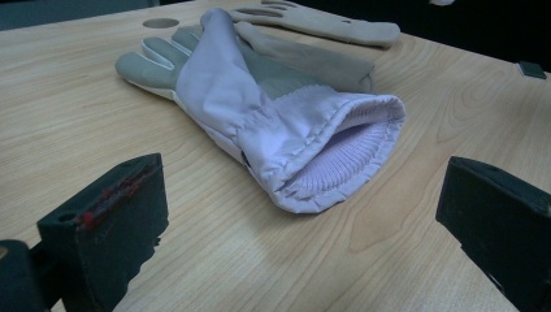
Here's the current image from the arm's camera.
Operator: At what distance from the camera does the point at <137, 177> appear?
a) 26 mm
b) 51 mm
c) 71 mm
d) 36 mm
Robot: c
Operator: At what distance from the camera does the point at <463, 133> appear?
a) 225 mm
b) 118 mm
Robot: a
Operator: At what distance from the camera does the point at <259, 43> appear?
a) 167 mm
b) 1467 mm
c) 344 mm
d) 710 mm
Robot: c
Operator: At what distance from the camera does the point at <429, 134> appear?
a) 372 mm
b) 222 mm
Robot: b
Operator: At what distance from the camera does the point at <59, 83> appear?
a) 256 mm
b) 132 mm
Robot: a
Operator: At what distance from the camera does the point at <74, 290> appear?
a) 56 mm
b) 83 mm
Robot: a
